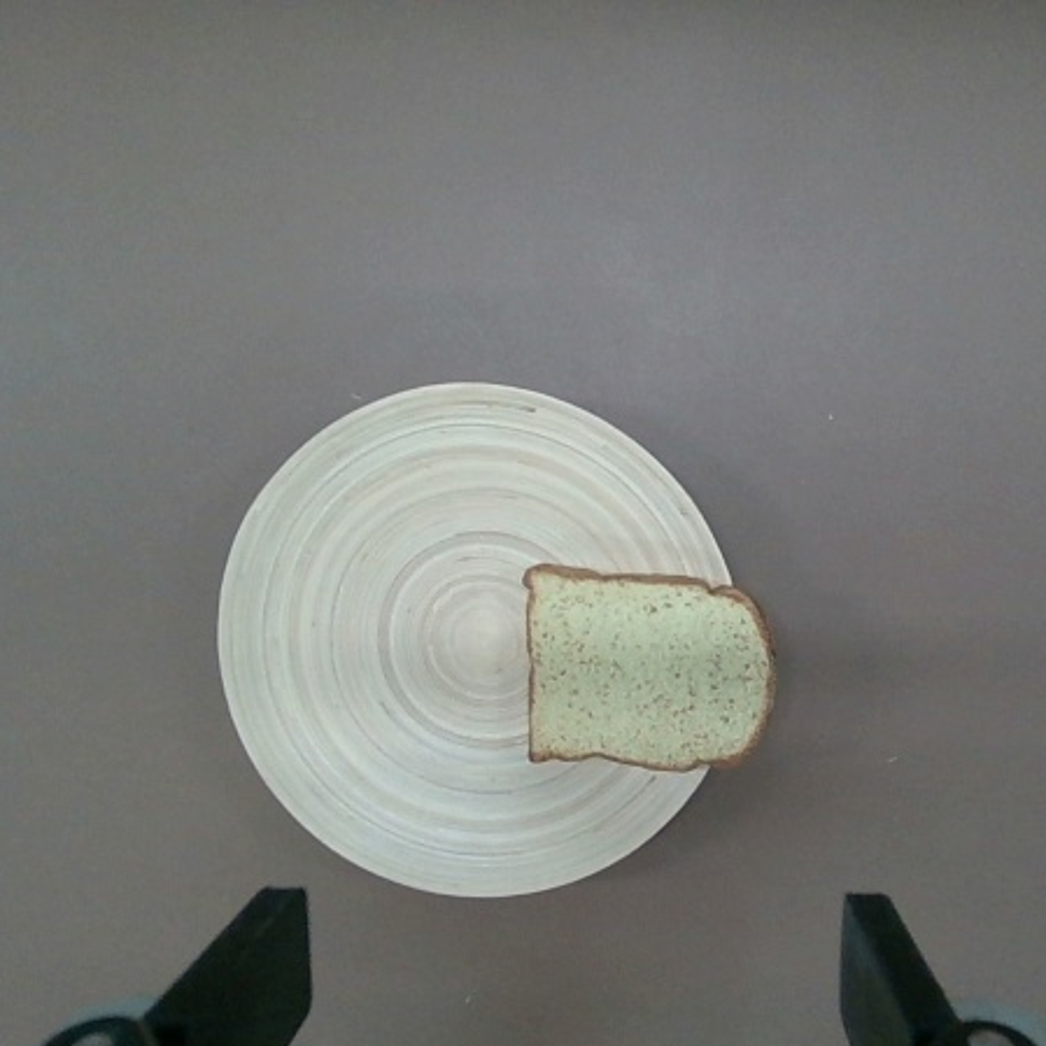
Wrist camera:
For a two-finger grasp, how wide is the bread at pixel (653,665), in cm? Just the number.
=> 13.9
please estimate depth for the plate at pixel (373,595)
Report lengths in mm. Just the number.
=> 538
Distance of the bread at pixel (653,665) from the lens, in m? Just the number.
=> 0.506
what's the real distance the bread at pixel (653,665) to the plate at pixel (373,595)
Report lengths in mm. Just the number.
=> 173
